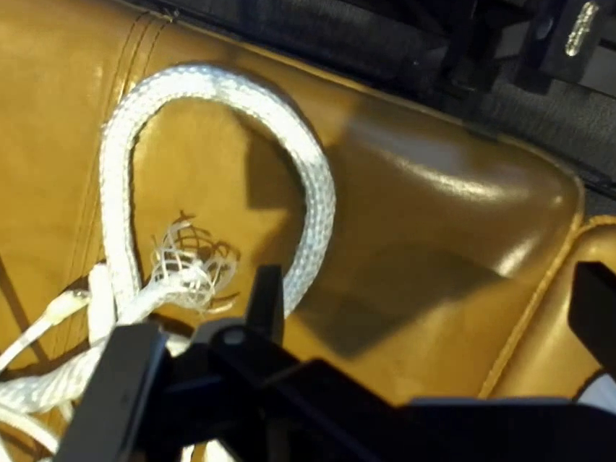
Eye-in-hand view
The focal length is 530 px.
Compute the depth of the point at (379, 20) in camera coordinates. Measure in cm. The depth is 97.8 cm.
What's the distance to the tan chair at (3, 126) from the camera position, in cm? Around 26.4 cm.
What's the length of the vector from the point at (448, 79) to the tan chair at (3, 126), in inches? It comes to 8.9 in.
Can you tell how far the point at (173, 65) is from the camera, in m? Depth: 0.253 m.
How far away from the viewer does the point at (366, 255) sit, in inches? Around 10.4 in.
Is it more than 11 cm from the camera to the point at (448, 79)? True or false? True
